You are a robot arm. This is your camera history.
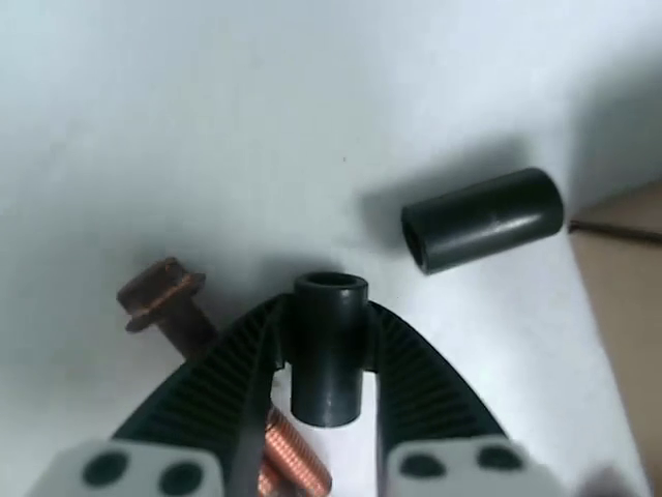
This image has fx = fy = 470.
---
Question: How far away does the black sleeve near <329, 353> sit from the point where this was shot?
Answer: It's roughly 12.7 cm from the lens.

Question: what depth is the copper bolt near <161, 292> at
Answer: It's about 12.4 cm away.

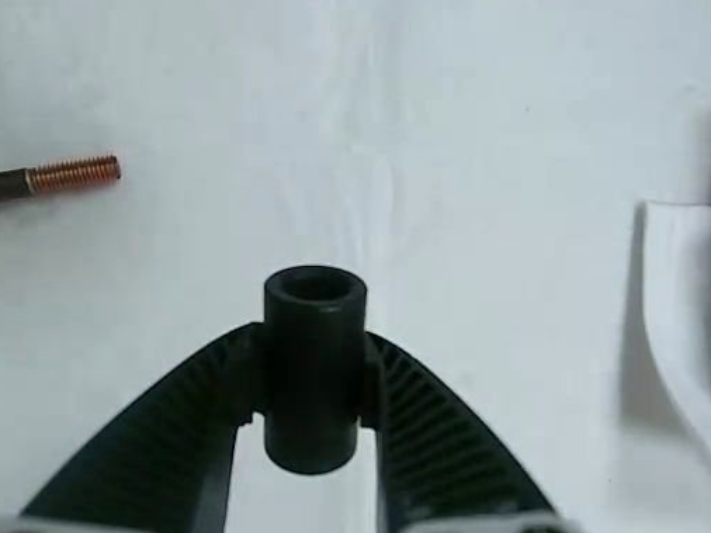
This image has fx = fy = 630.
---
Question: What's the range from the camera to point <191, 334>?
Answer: 22.5 cm.

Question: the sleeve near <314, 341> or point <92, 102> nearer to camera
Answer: The sleeve near <314, 341> is closest.

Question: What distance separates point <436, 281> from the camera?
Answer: I'd say 23.8 cm.

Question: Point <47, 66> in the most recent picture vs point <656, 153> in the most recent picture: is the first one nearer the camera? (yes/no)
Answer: yes

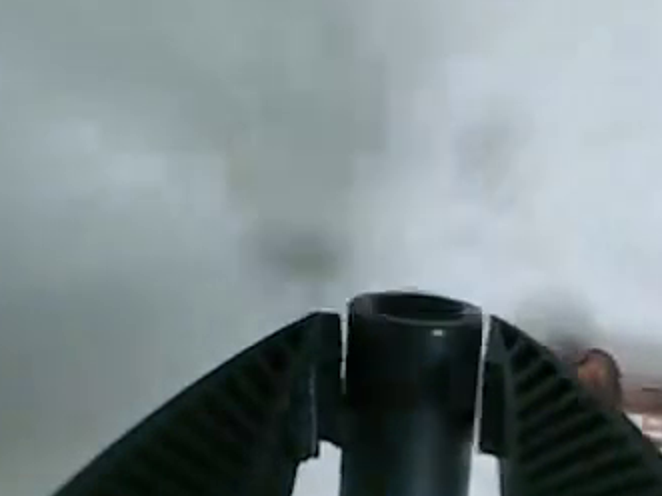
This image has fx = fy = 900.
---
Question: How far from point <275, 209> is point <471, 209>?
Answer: Somewhere around 3.1 cm.

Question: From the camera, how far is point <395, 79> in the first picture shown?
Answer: Roughly 13.5 cm from the viewpoint.

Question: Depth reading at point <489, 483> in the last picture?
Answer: Approximately 16.4 cm.

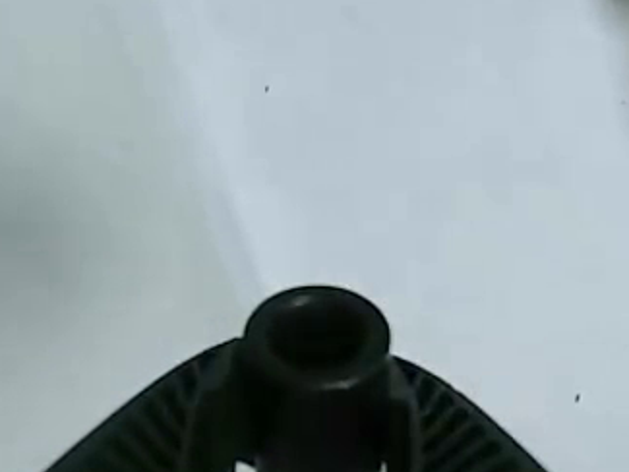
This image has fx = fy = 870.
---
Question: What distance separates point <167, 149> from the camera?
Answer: Around 20.7 cm.

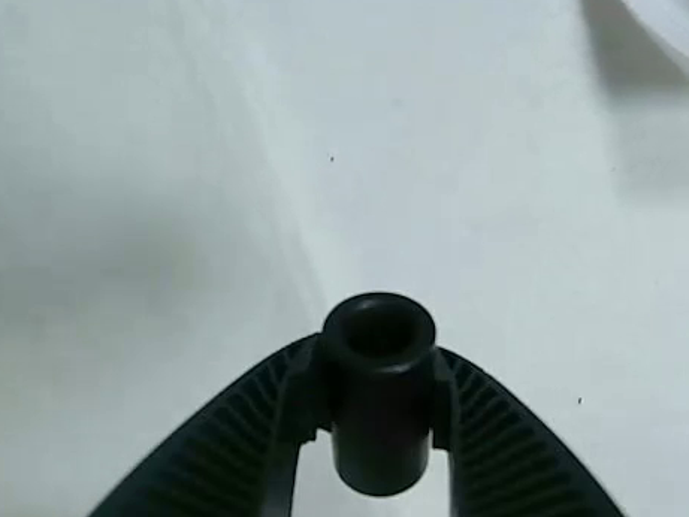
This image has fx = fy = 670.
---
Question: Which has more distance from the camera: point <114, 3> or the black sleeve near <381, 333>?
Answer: Point <114, 3> sits farther back.

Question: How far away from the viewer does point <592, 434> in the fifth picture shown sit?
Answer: Approximately 21.4 cm.

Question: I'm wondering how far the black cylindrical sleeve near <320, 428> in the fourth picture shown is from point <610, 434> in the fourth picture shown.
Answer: Around 13.1 cm, point to point.

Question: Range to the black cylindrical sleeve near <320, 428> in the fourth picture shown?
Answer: Depth: 12.0 cm.

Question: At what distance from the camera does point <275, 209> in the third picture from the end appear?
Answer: 14.2 cm.

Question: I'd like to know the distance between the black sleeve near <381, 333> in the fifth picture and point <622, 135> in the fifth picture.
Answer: It's about 11.6 cm.

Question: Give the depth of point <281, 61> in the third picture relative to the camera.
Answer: Roughly 13.1 cm from the viewpoint.

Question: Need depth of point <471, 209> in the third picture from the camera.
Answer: Approximately 13.8 cm.

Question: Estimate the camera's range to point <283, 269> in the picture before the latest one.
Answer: Close to 21.3 cm.

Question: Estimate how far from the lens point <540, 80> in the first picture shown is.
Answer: About 14.0 cm from the camera.

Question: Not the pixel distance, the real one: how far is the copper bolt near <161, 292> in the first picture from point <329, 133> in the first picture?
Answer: approx 6.5 cm

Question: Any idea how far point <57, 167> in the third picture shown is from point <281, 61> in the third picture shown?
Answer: approx 3.9 cm

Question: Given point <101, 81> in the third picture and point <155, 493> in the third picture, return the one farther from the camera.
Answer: Looks like point <101, 81> in the third picture.

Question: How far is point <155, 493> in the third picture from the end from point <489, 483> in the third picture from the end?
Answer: The distance is about 8.3 cm.

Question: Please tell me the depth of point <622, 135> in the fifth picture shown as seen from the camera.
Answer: The depth is 20.1 cm.

